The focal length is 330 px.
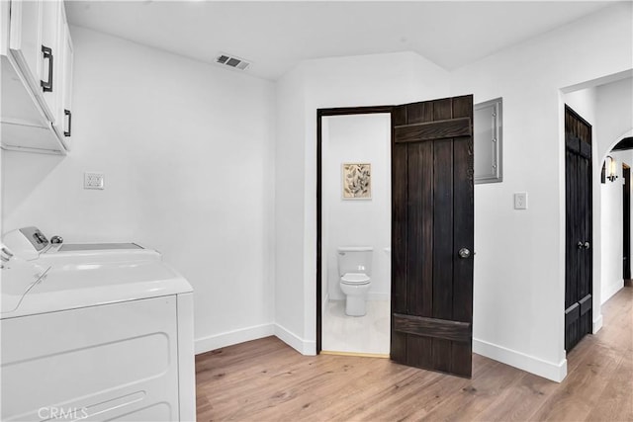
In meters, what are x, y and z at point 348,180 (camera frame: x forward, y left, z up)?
(4.26, -0.42, 0.40)

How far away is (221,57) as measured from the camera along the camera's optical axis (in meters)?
2.69

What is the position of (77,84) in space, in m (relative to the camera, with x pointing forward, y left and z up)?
(2.24, 1.64, 0.87)

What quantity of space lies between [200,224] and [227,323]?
91 cm

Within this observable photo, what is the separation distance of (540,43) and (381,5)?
1260 millimetres

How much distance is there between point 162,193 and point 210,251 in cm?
62

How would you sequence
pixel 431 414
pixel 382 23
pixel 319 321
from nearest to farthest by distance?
pixel 431 414 → pixel 382 23 → pixel 319 321

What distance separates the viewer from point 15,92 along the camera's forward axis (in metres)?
1.13

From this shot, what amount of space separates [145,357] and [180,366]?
0.12 m

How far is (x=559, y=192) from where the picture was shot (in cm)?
228

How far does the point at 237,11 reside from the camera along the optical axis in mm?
2080

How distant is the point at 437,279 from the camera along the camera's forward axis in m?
2.41

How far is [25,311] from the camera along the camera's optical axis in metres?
0.93

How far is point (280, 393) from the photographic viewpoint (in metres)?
2.11

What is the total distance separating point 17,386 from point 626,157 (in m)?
7.35

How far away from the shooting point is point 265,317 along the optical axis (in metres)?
3.11

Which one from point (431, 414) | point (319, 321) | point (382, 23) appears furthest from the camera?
point (319, 321)

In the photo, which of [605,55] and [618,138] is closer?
[605,55]

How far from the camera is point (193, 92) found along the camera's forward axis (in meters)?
2.72

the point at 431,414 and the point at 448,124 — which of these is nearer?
the point at 431,414

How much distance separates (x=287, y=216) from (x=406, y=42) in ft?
5.59

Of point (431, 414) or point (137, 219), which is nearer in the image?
point (431, 414)

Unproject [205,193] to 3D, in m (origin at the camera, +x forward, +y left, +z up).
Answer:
(2.77, 0.94, 0.15)
